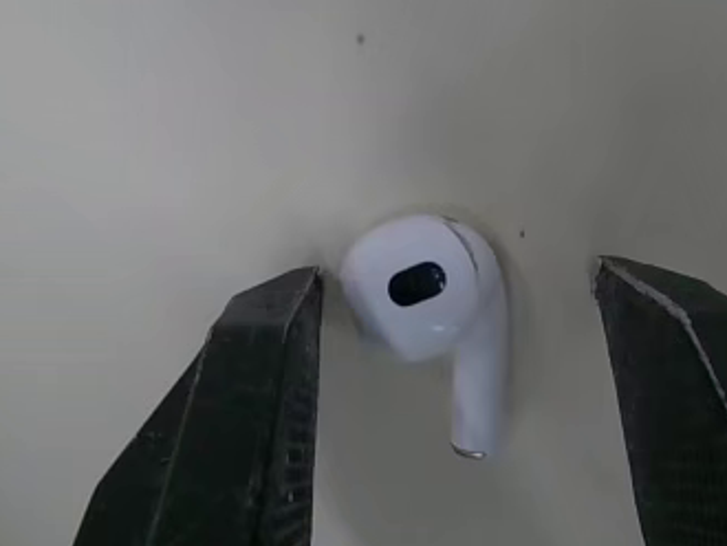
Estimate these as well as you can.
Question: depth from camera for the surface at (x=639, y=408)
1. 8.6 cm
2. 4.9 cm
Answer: 1

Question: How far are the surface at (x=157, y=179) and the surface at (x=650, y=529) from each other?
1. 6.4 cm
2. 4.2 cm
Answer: 1

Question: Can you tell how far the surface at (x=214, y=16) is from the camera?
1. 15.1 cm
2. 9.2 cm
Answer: 2

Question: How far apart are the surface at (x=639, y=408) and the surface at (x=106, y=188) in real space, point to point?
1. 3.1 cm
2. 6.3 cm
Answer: 2

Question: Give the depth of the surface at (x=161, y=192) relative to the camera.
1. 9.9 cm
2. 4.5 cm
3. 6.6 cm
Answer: 1

